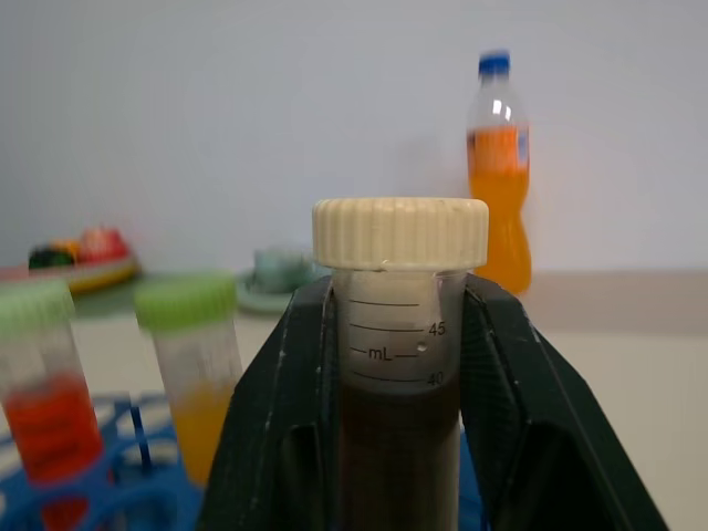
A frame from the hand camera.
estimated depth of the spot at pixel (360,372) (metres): 0.084
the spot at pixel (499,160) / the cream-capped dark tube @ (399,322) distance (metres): 0.395
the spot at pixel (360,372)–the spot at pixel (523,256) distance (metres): 0.418
